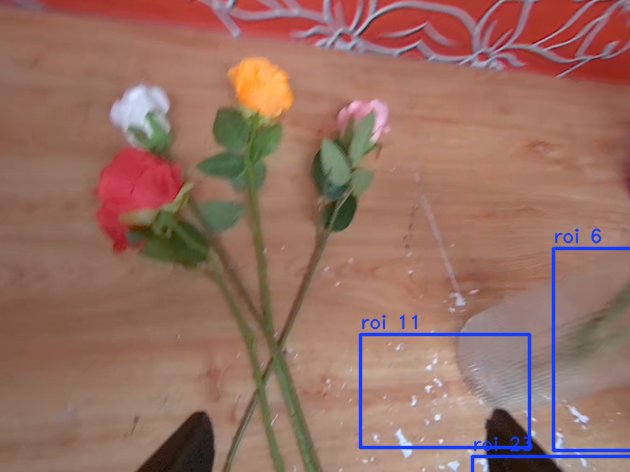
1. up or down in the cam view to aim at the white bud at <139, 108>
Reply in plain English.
In this camera frame, the fingers aim at the white bud at <139, 108> once they move up.
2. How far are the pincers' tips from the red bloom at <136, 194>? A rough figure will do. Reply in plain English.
The distance separating the red bloom at <136, 194> from the fingertips is 295mm.
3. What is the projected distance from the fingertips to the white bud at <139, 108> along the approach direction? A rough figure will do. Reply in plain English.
The white bud at <139, 108> lies ahead of the gripper tips, along the gripper axis, by 312mm.
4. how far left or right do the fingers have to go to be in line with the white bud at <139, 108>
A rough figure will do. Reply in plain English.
Lining my fingers up with the white bud at <139, 108> takes a sideways move of 203mm to the left.
